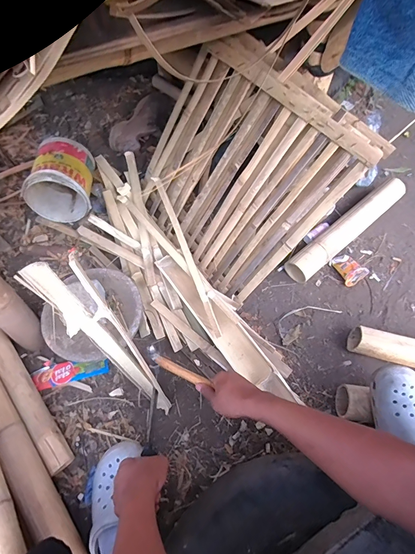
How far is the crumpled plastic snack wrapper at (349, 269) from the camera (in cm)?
93.5
